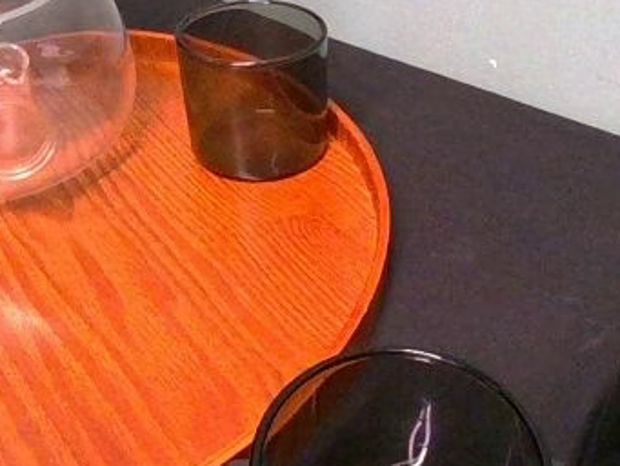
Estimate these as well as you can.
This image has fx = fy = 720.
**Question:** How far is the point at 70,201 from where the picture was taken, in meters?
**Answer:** It's roughly 0.322 meters from the lens.

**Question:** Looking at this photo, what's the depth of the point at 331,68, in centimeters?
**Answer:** Looks like 43.2 centimeters.

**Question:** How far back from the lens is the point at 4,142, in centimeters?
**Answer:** 29.3 centimeters or so.

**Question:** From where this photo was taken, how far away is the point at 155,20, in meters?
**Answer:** Around 0.490 meters.

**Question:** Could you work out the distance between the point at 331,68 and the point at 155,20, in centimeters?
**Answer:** Approximately 13.5 centimeters.

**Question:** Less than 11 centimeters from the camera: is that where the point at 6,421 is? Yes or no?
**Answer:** no

